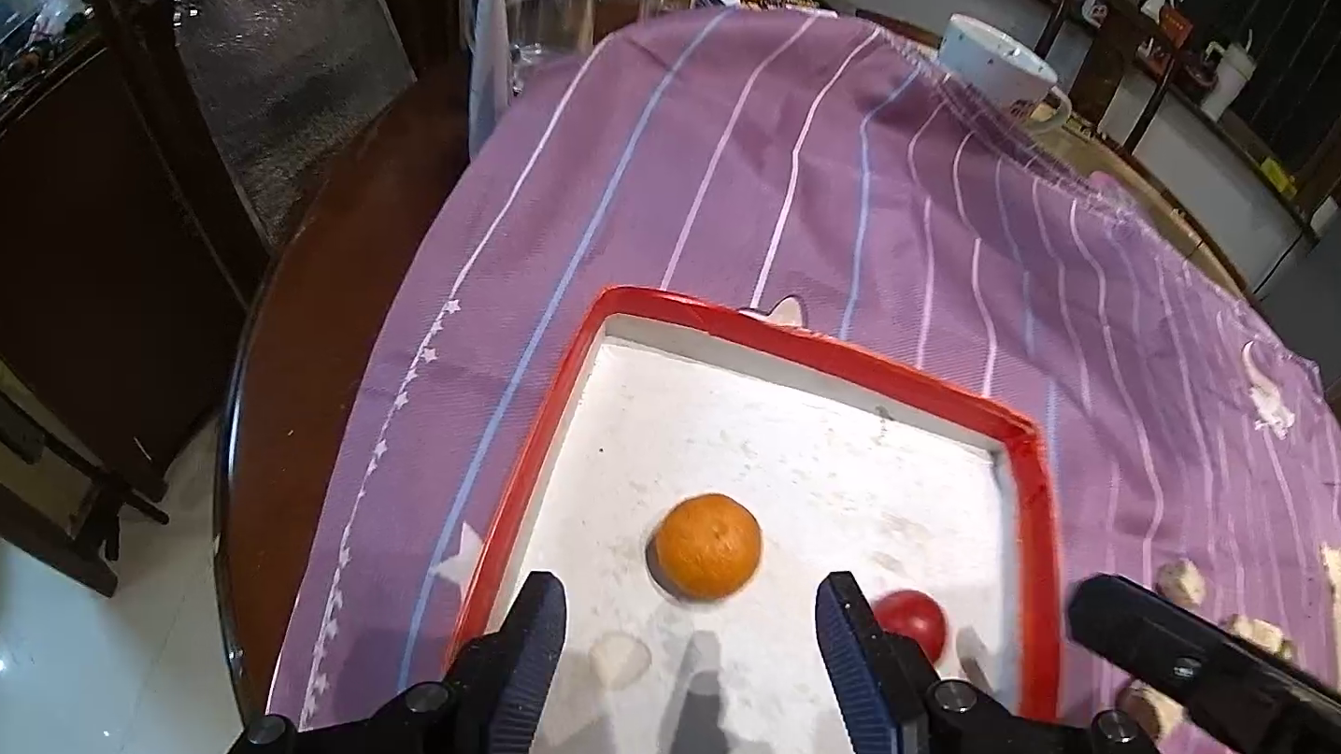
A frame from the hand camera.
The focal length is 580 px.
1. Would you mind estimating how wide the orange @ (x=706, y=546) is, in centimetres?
3.3 centimetres, roughly.
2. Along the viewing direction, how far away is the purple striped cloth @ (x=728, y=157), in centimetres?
I'd say 26.5 centimetres.
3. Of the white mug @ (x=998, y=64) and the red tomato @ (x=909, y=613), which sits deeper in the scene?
Looks like the white mug.
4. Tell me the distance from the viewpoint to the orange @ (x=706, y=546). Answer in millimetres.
Estimated at 175 millimetres.
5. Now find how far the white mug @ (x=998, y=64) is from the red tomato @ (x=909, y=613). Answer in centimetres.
Roughly 40.2 centimetres in a straight line.
